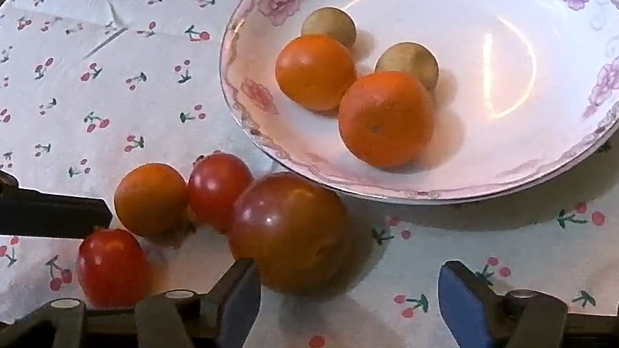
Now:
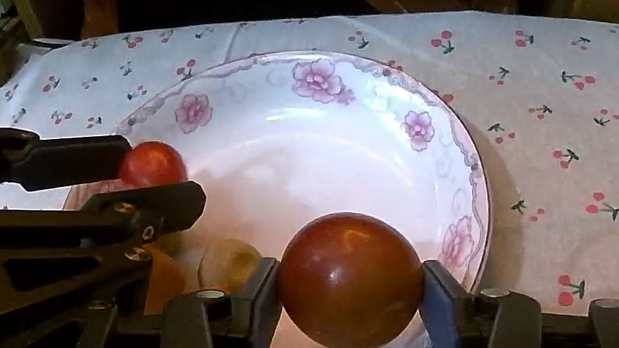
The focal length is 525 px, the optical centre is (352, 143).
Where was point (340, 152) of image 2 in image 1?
[502, 3]
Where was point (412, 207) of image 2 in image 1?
[567, 52]
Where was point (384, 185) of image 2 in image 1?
[542, 33]
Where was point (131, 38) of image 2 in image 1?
out of view
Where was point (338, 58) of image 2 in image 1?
out of view
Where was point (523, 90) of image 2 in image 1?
out of view
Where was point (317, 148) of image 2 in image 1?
out of view
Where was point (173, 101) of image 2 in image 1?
out of view
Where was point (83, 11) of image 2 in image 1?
out of view
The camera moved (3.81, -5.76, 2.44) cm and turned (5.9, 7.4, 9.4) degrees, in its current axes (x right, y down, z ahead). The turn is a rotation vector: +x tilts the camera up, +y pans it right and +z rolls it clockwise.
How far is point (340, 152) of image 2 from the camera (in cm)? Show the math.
In image 1: (502, 3)
Lens distortion: too large to triangulate
Depth by eye ≈ 24.1 cm
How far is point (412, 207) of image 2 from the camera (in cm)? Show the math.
In image 1: (567, 52)
Lens distortion: too large to triangulate
Depth by eye ≈ 21.3 cm
